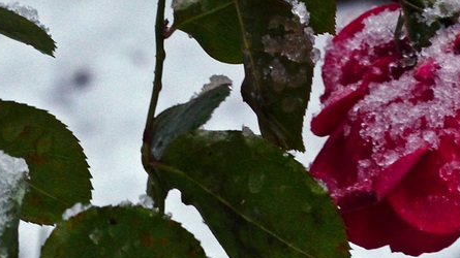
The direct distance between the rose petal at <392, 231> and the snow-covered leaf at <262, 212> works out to 0.033 meters.
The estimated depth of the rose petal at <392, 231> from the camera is 0.287 meters.
